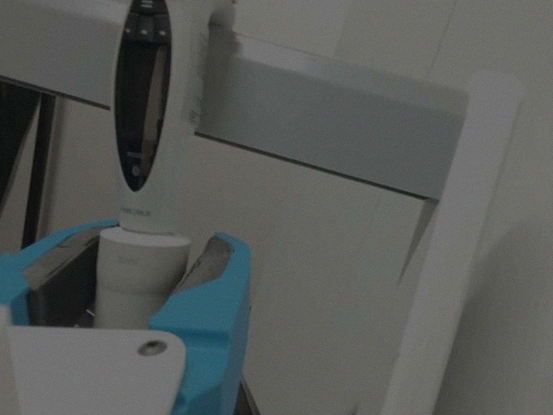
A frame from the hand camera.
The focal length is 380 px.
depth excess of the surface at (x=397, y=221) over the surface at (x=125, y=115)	7.0 inches
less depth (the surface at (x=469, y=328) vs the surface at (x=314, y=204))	The surface at (x=469, y=328)
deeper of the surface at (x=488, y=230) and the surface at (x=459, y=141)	The surface at (x=488, y=230)
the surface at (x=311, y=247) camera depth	15.3 inches
